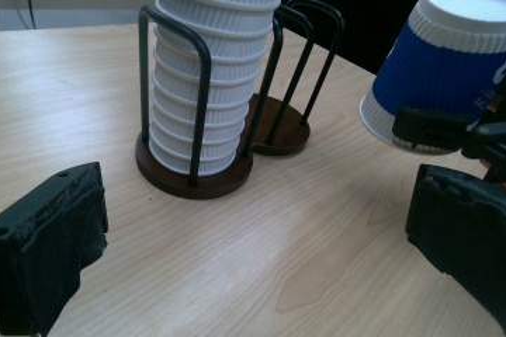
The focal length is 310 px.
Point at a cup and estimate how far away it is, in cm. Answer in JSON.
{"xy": [442, 73], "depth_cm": 18.2}
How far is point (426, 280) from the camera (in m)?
0.23
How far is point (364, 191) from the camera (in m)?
0.30
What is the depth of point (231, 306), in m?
0.19
